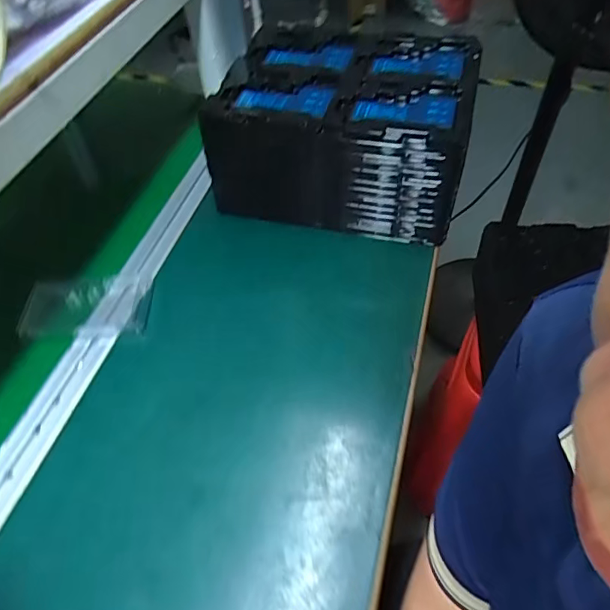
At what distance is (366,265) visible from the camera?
579 millimetres

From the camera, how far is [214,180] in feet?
2.03

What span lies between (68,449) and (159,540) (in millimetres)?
115

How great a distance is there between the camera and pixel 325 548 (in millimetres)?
383

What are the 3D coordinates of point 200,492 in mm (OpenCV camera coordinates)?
(-85, 153, 417)

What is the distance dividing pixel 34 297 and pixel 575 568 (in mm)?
518

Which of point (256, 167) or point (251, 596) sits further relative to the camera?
point (256, 167)

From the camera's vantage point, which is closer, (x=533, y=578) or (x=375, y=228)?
(x=533, y=578)

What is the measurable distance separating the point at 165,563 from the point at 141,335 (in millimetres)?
217

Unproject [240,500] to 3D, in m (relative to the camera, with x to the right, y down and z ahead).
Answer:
(-0.052, 0.158, 0.412)

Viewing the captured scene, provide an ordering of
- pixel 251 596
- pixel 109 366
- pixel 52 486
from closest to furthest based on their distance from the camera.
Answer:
pixel 251 596 → pixel 52 486 → pixel 109 366

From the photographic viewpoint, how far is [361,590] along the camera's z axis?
0.36 m

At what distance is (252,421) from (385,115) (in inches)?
12.71

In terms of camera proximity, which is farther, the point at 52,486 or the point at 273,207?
the point at 273,207

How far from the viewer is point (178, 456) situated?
1.423ft

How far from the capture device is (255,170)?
54.7 centimetres

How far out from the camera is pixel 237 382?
0.48 metres

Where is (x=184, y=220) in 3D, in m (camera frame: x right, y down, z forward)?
(-0.145, -0.102, 0.619)

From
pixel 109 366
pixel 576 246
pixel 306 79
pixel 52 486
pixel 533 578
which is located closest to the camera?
pixel 533 578

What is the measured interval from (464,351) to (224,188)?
443mm

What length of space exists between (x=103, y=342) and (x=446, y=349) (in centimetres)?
88.6

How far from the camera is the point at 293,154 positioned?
0.51 m

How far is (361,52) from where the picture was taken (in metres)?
0.57
